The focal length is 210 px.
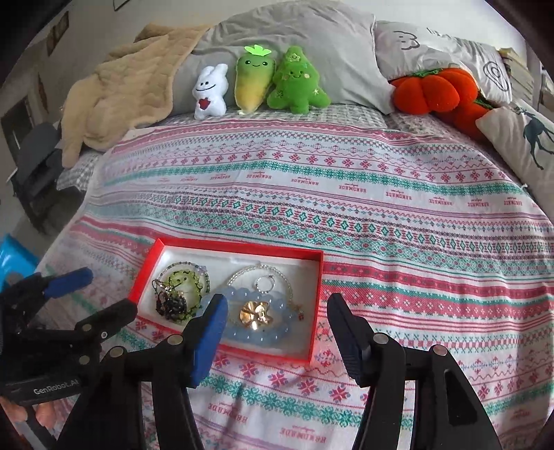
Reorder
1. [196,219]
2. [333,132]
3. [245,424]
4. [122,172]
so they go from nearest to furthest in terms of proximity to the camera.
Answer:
1. [245,424]
2. [196,219]
3. [333,132]
4. [122,172]

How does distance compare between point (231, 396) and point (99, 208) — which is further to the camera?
point (99, 208)

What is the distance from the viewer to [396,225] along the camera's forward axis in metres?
0.249

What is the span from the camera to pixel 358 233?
251 mm

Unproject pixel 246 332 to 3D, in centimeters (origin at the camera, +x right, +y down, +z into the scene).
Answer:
(-2.5, 7.1, 15.9)

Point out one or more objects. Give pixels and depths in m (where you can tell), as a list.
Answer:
- green tree (297,86): 0.432 m
- radish (252,79): 0.447 m
- patterned bedspread (381,214): 0.263 m
- white rabbit (209,93): 0.486 m
- thin clear-bead strand (259,270)
- deer-print pillow (519,138)

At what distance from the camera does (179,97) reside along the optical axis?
1.833 feet

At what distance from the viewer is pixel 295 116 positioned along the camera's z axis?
0.459m

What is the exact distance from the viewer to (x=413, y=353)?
0.065 meters

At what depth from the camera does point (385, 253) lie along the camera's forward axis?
8.82 inches

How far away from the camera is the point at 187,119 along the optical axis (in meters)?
0.569

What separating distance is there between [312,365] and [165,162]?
1.499 ft

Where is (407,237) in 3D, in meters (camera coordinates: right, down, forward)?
(0.165, -0.008, 0.236)

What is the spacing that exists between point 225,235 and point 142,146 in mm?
429

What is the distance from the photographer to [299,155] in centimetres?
32.9

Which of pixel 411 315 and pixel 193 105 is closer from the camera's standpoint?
pixel 411 315

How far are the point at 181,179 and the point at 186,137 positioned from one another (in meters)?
0.128

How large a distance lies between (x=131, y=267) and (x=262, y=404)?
24.7cm
